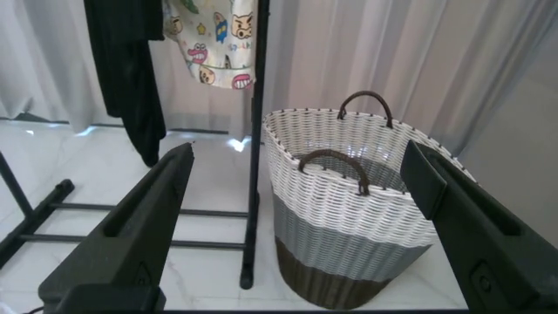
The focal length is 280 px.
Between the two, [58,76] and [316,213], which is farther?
[58,76]

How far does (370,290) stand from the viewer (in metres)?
0.728

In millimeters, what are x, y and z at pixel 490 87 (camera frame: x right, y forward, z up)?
(1068, 1390, 351)

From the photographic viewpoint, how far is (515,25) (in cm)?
124.0

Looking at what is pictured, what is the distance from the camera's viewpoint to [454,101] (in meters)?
1.441

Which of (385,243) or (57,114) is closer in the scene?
(385,243)

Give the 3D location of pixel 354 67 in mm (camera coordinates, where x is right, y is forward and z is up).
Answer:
(364, 1317, 423)

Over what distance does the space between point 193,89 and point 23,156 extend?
76.6 centimetres

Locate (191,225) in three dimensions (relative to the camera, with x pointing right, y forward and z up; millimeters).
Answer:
(-298, 985, -236)

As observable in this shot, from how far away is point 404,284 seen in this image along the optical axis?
85.9cm

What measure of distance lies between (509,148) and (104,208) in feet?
5.042

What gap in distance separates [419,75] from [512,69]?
17.36 inches

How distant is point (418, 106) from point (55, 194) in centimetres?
164.3

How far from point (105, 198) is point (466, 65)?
66.27 inches

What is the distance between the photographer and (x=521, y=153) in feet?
3.394

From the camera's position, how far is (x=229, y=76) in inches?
22.80

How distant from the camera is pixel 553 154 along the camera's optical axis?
0.930 m

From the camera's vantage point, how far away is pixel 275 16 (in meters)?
1.172

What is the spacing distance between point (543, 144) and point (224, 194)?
1165 millimetres

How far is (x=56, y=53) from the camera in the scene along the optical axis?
1227 mm

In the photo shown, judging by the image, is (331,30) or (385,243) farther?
(331,30)
